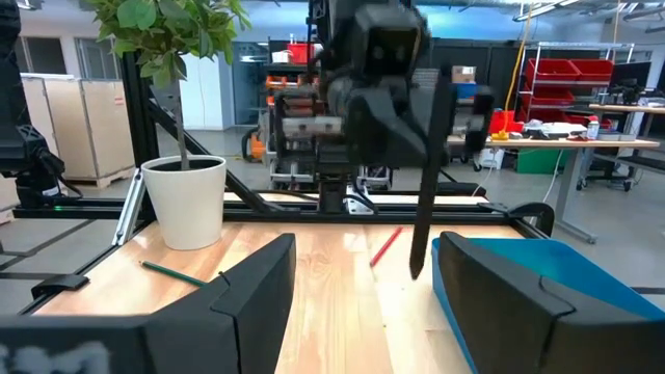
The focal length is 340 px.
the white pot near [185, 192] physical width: 10.6 centimeters
